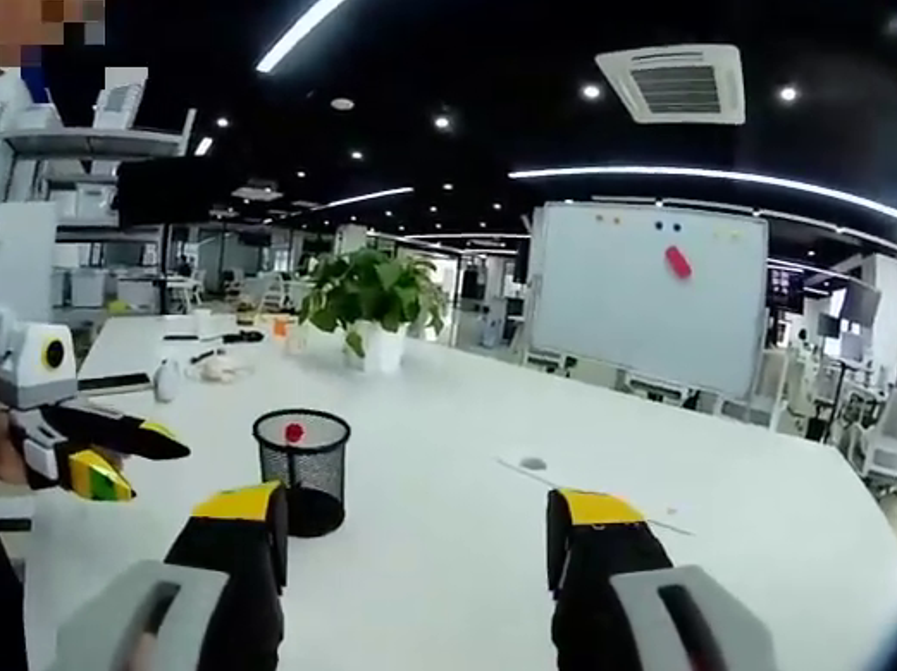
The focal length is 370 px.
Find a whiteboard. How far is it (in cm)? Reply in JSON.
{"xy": [613, 305], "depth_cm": 115.9}
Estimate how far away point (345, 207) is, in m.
5.057
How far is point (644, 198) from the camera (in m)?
3.667
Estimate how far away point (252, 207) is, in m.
4.941
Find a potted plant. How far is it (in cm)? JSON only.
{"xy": [372, 293], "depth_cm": 79.6}
